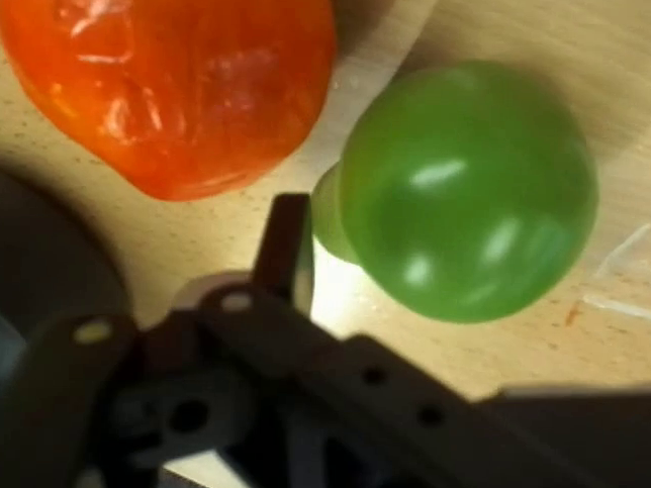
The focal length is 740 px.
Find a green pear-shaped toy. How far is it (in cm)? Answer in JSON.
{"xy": [455, 197], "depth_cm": 16.2}
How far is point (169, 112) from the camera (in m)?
0.157
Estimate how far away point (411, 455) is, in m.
0.079
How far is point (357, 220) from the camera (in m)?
0.176
